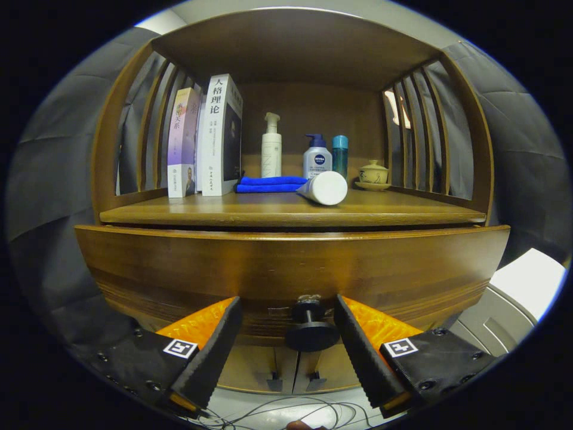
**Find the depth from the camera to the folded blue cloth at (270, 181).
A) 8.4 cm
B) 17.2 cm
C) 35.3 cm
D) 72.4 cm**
C

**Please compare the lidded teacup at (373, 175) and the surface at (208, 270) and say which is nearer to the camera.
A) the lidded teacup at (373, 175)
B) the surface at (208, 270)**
B

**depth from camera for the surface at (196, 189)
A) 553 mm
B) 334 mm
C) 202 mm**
B

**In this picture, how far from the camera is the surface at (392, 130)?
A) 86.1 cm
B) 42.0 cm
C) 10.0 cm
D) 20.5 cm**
B

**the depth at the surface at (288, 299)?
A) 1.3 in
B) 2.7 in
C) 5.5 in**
C

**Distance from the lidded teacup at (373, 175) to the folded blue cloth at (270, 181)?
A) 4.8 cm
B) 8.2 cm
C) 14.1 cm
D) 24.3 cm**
D

